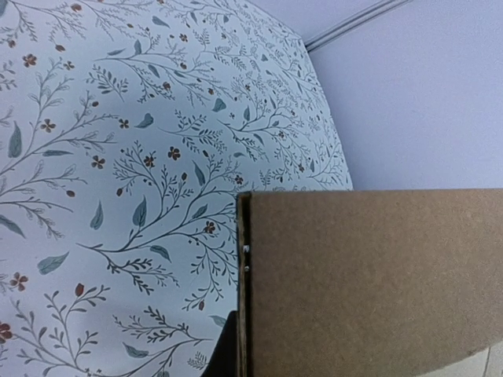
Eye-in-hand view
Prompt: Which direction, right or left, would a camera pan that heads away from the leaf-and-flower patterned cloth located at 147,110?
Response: right

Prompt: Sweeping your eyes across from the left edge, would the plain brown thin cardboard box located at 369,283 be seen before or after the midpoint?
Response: after

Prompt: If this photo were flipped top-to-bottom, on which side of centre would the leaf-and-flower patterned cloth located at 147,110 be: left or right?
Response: left

